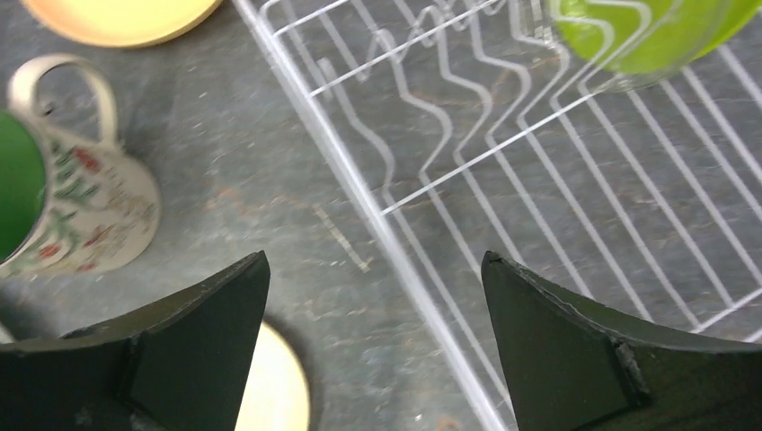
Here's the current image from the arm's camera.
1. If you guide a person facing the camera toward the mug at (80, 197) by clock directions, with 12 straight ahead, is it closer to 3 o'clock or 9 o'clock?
3 o'clock
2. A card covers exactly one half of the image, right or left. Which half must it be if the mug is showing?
right
